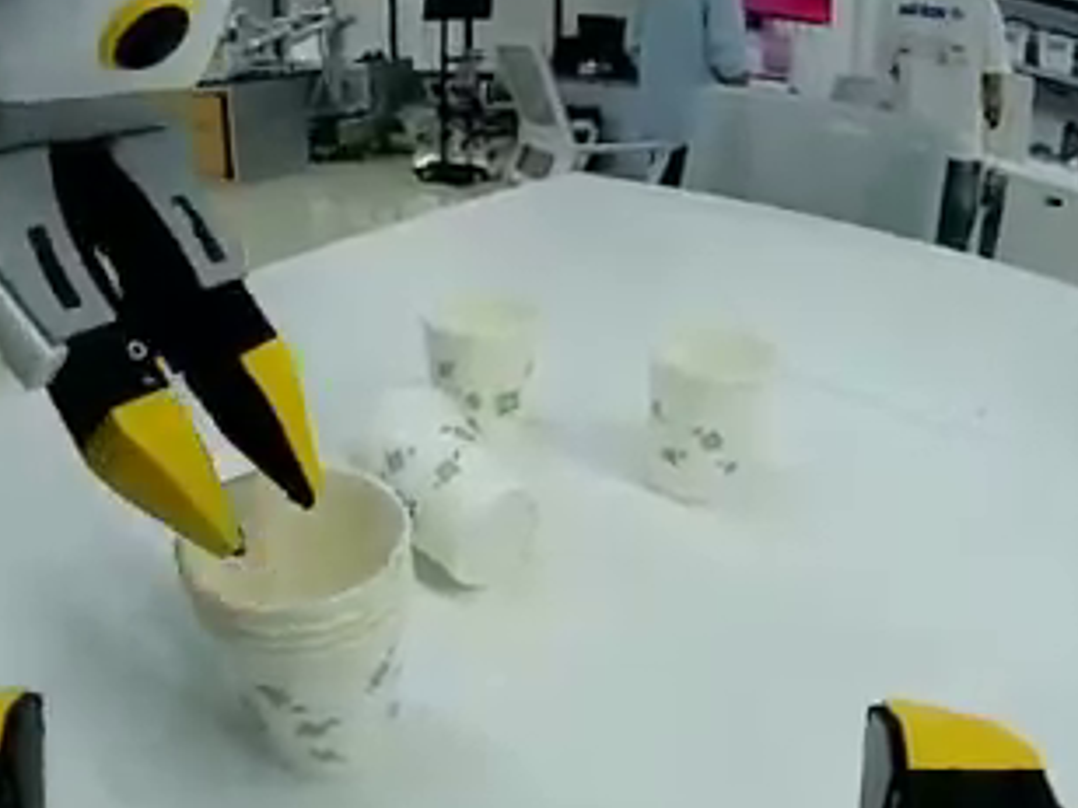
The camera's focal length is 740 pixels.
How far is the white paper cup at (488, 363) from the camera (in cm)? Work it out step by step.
Physical span ≈ 6.1 cm
Opposite edges: (428, 363), (533, 363)
Span in pixels = 533 - 428 = 105 px
Distance from the camera = focal length * physical span / span in pixels = 740 * 6.1 / 105 = 43.0 cm
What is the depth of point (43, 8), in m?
0.149
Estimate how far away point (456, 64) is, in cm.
536.6
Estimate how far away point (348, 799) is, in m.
0.232
